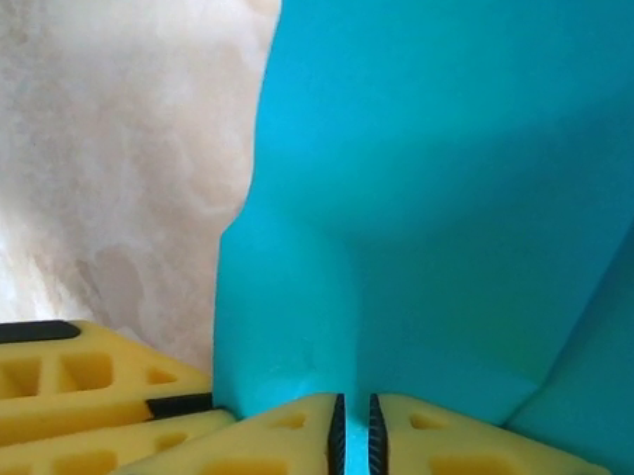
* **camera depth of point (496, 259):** 0.070 m
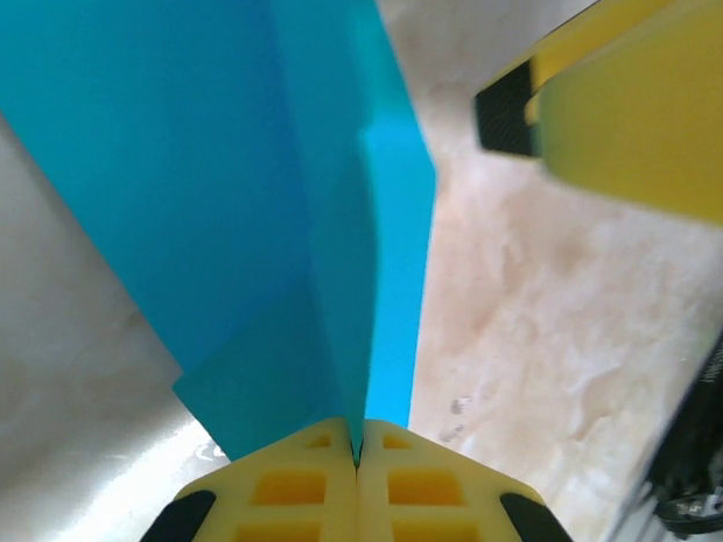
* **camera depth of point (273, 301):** 0.119 m
